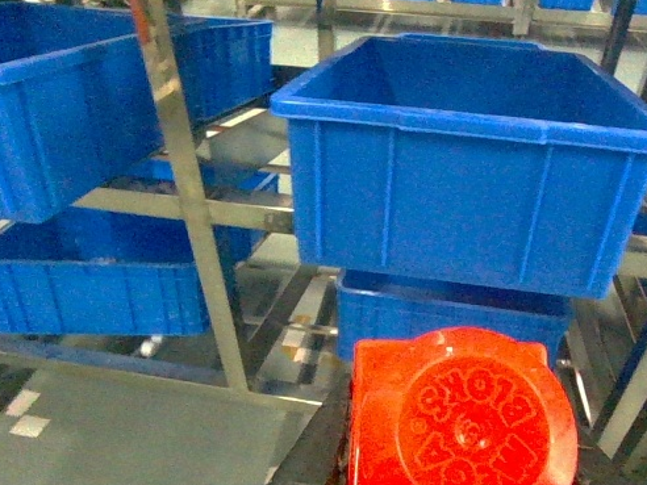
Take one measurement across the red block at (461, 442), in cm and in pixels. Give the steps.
Real size ≈ 3.0 cm
Endpoints: (350, 439), (576, 446)
Size in pixels = √((576 - 350)² + (446 - 439)²) = 226 px
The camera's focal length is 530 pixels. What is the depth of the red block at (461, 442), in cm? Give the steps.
Distance = focal length · real size / size in pixels = 530 · 3.0 / 226 = 7.0 cm
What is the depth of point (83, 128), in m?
0.637
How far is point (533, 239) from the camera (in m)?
0.493
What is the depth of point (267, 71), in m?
1.286
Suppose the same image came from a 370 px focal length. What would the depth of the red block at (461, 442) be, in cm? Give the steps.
Distance = focal length · real size / size in pixels = 370 · 3.0 / 226 = 4.9 cm
